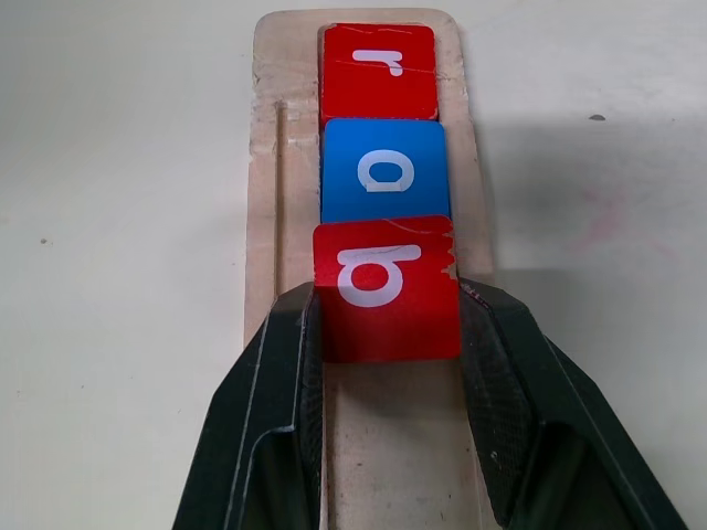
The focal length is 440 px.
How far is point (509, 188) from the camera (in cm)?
11.8
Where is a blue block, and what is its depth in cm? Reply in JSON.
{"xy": [383, 165], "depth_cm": 11.1}
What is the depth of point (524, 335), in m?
0.071
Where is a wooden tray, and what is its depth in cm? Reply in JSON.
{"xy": [401, 464], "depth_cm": 9.4}
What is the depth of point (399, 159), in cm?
11.1
